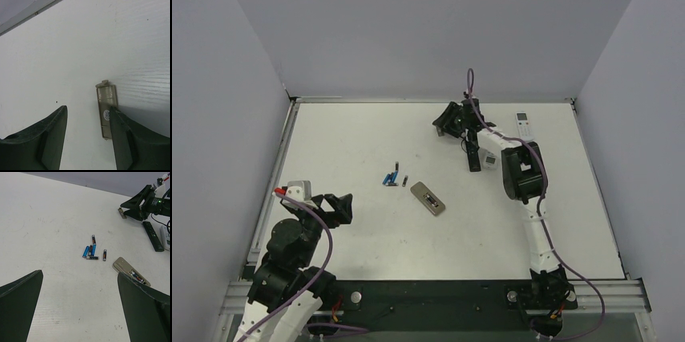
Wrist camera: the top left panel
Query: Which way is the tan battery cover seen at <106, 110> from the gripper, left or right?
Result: Right
